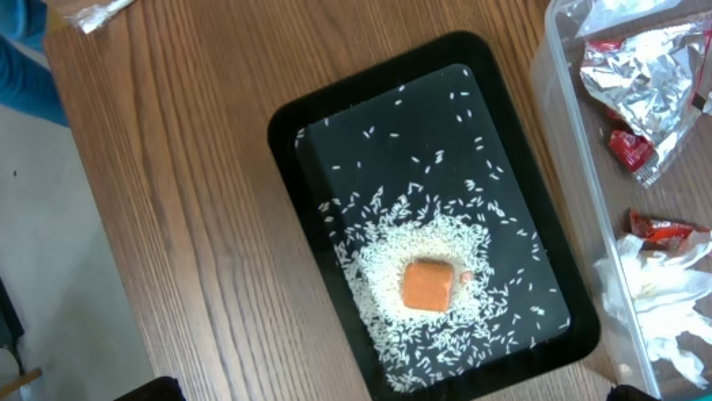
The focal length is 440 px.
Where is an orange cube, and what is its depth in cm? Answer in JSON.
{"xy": [428, 277], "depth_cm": 35.5}
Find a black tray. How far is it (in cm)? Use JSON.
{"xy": [458, 48], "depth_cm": 36.6}
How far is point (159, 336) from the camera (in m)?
0.403
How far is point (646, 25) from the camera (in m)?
0.355
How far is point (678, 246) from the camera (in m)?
0.337
